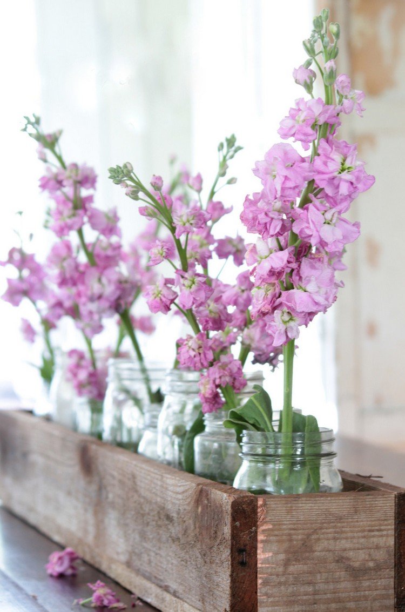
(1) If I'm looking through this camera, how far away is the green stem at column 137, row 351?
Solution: 142.9 centimeters
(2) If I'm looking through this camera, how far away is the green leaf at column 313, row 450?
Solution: 104.6 centimeters
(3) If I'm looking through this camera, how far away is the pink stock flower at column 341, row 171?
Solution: 99.9 centimeters
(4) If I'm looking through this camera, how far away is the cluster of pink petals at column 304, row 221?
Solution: 100.0 centimeters
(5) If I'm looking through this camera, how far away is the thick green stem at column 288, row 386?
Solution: 105.5 centimeters
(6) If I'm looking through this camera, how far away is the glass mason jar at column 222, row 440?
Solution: 114.5 centimeters
